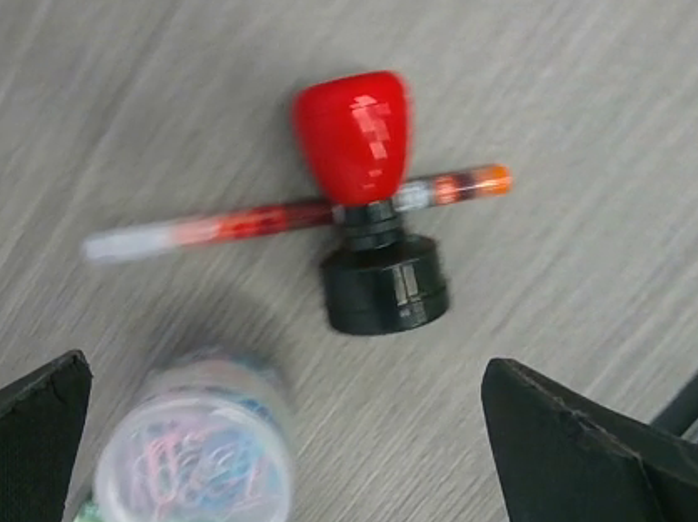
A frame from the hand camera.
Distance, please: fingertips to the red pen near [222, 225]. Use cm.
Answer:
8.3 cm
